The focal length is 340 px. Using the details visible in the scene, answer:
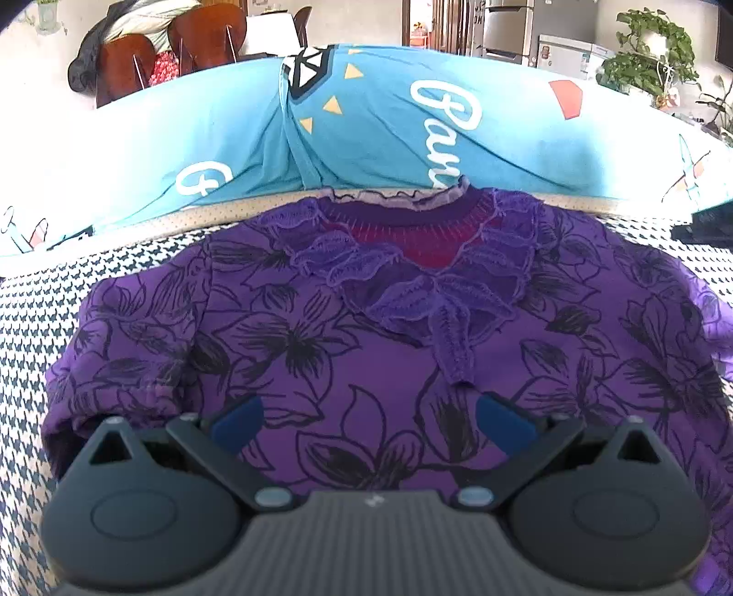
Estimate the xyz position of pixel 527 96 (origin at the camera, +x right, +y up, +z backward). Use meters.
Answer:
(0.192, 0.274, -0.329)

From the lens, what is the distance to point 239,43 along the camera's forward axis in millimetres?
1061

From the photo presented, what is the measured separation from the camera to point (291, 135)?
332 millimetres

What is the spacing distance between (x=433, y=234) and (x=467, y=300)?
0.272ft

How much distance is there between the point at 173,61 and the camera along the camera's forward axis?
40.02 inches

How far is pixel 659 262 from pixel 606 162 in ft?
0.583

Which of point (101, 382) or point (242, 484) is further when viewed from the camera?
point (101, 382)

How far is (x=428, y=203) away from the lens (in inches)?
13.03

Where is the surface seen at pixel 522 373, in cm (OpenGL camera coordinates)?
(10.1, -3.9, -21.5)

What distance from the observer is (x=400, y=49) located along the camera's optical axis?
1.027 ft

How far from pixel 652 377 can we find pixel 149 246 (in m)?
0.523

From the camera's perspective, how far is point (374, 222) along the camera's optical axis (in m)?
0.314

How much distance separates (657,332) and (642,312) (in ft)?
0.081

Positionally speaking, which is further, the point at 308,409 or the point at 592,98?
the point at 592,98

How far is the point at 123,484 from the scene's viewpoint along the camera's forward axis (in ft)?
0.173

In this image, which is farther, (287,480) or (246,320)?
(246,320)

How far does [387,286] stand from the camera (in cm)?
26.3
